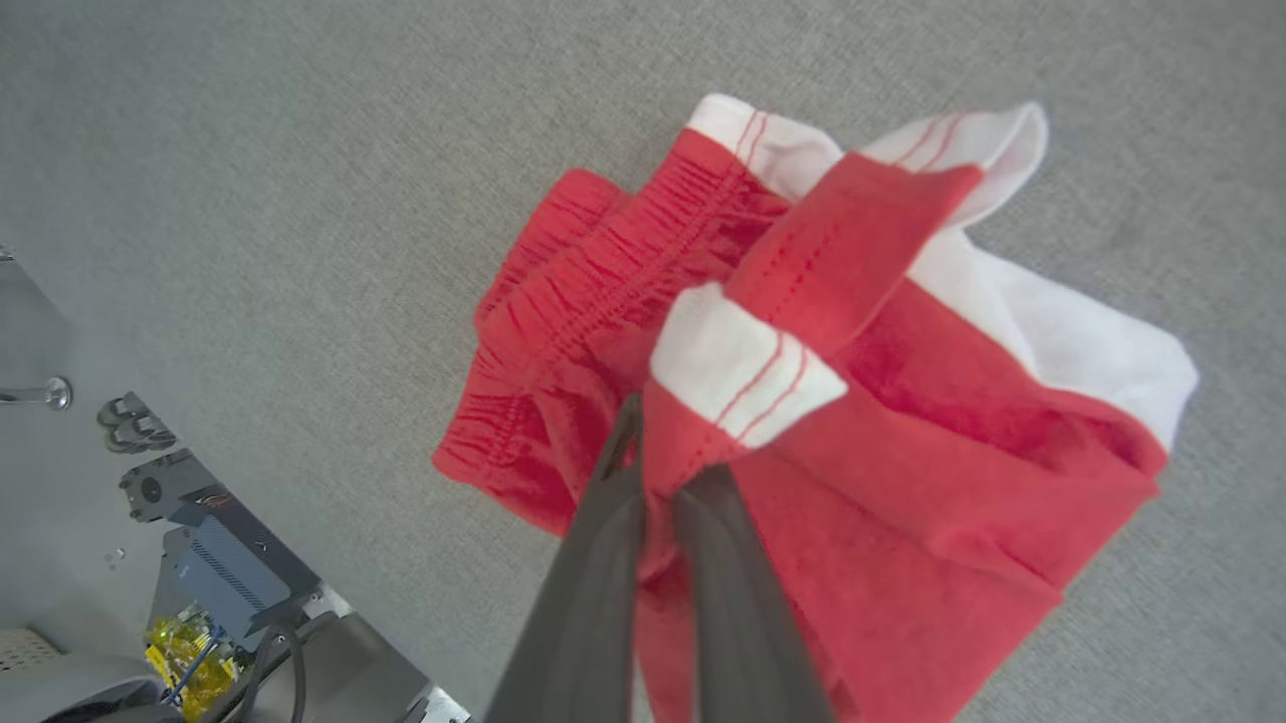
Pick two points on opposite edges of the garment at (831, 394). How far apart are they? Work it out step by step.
Actual size: about 13.9 cm
Endpoints: (648, 184), (1034, 626)
Size in the image = sqrt((1034 - 648)^2 + (626 - 184)^2) = 587 px
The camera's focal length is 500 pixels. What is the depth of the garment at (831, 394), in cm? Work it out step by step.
Distance = focal length * actual size / size in the image = 500 * 13.9 / 587 = 11.8 cm
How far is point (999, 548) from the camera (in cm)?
11.3
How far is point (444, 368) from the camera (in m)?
0.163
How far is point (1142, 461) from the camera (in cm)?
11.5
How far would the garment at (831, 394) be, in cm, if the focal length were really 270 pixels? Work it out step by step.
Distance = focal length * actual size / size in the image = 270 * 13.9 / 587 = 6.4 cm
